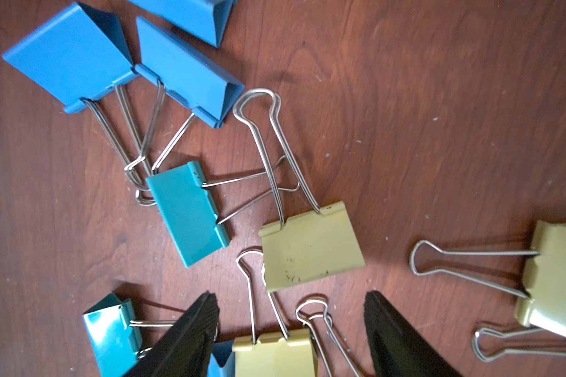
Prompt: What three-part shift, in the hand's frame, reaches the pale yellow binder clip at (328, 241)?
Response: right: 0.018 m, up: 0.013 m, forward: 0.026 m

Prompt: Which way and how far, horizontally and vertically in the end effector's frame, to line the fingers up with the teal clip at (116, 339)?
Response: left: 0.113 m, down: 0.055 m

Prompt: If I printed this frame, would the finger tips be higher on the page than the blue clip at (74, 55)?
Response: no

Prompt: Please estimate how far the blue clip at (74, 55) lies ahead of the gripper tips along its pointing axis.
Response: roughly 0.057 m

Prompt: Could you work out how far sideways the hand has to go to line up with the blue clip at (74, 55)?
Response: left: 0.109 m

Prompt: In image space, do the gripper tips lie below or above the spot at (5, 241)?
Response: below

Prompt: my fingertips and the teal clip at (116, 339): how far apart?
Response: roughly 0.127 m

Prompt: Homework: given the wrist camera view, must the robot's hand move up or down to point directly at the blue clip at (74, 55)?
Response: up

